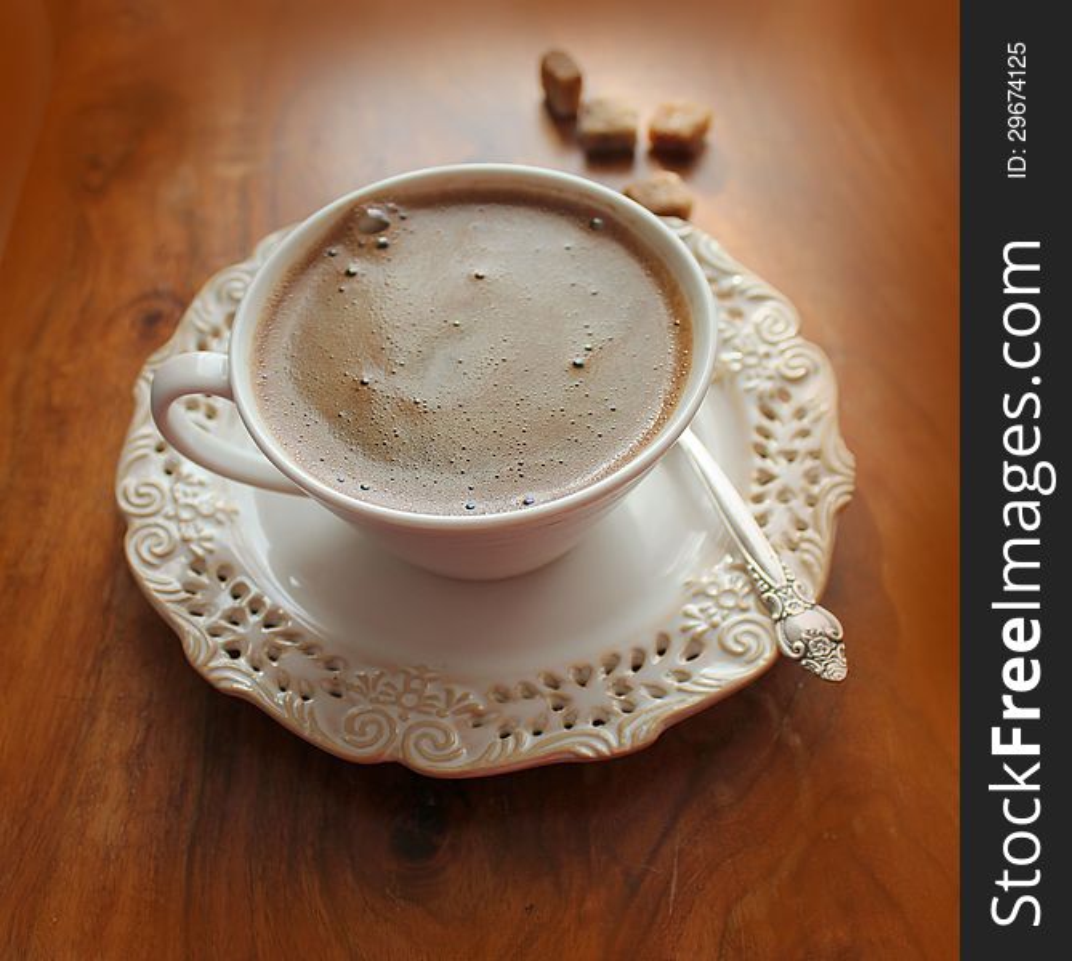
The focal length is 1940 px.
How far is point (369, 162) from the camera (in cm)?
50.6
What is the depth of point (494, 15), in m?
0.54
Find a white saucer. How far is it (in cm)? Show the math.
Pixel: (515, 631)
Edges: (169, 619), (848, 497)
Apparent size = √((848 - 169)² + (619 - 497)²) = 690 px
Actual size ≈ 14.3 cm
Depth = focal length · actual size / apparent size = 1940 · 14.3 / 690 = 40.2 cm
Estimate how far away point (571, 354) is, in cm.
39.3
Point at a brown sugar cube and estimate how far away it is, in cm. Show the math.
Pixel: (662, 194)
Edges: (628, 184), (691, 202)
Apparent size = √((691 - 628)² + (202 - 184)²) = 66 px
Actual size ≈ 1.6 cm
Depth = focal length · actual size / apparent size = 1940 · 1.6 / 66 = 47.0 cm
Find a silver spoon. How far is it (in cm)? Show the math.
Pixel: (774, 577)
Edges: (685, 433), (838, 679)
Apparent size = √((838 - 685)² + (679 - 433)²) = 290 px
Actual size ≈ 5.9 cm
Depth = focal length · actual size / apparent size = 1940 · 5.9 / 290 = 39.5 cm
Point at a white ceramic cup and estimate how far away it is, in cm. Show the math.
Pixel: (417, 529)
Edges: (167, 438), (715, 346)
Apparent size = √((715 - 167)² + (438 - 346)²) = 556 px
Actual size ≈ 11.0 cm
Depth = focal length · actual size / apparent size = 1940 · 11.0 / 556 = 38.4 cm
